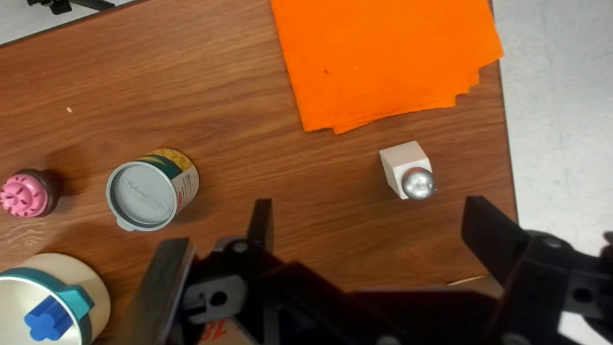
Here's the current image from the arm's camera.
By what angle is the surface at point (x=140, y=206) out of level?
Approx. 1 deg
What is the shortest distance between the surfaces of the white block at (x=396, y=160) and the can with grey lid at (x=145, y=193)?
Approx. 18.0 centimeters
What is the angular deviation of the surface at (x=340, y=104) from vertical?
Approx. 86 deg
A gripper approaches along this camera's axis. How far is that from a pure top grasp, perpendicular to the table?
Approx. 16 deg
